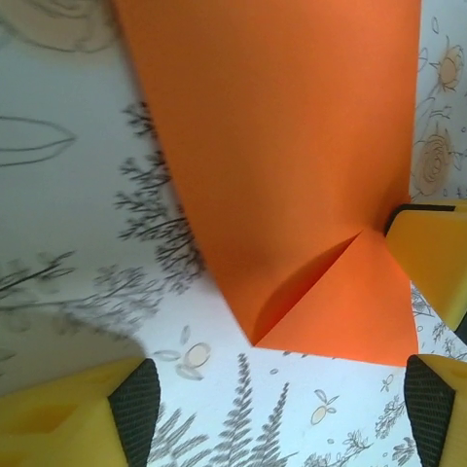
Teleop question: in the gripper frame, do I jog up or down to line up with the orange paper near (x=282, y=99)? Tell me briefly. Move up.
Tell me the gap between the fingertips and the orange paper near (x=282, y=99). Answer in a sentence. The straight-line distance between the gripper tips and the orange paper near (x=282, y=99) is 7.0 centimetres.
